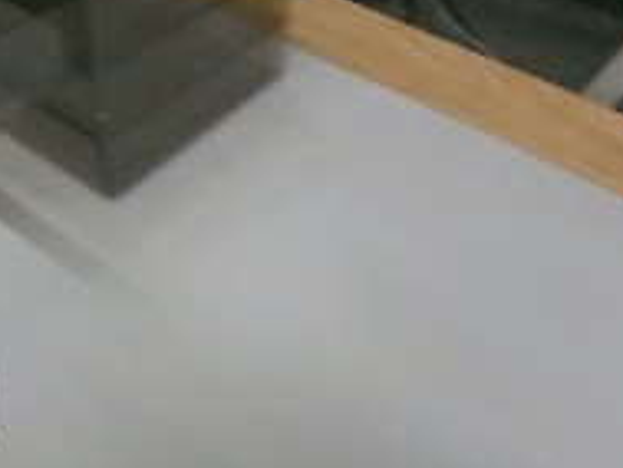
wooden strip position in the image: (621, 169)
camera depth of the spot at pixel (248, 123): 37 cm
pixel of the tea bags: not in view
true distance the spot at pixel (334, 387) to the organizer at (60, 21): 17 cm
